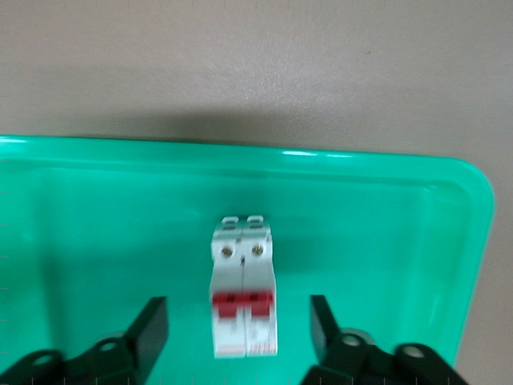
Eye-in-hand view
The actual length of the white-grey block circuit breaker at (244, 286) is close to 84 millimeters.
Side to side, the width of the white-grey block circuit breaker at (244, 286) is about 34 millimeters.
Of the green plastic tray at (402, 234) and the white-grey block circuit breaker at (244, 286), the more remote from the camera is the green plastic tray.
